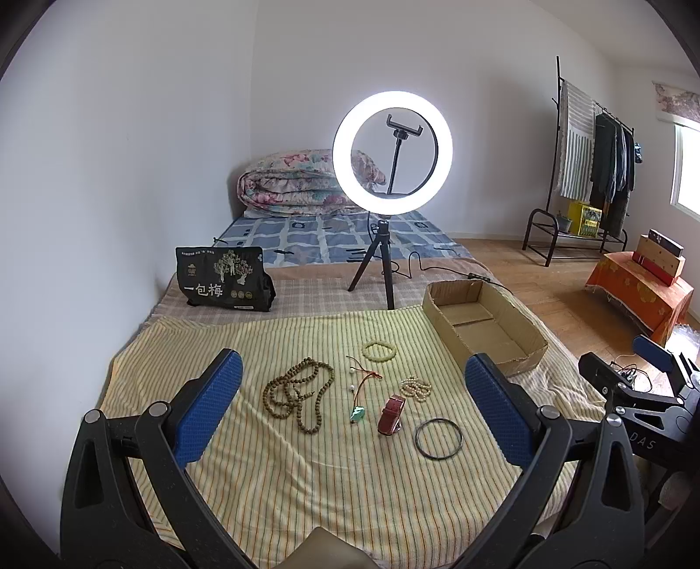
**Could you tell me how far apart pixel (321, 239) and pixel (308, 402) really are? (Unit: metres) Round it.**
0.75 metres

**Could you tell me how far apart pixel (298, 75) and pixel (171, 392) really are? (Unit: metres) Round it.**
1.81 metres

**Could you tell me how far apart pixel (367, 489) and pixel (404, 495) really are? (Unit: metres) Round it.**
0.05 metres

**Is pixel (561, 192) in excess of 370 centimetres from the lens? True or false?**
false

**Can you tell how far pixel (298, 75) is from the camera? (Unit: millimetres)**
1376 millimetres

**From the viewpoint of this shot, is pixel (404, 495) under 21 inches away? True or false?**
true

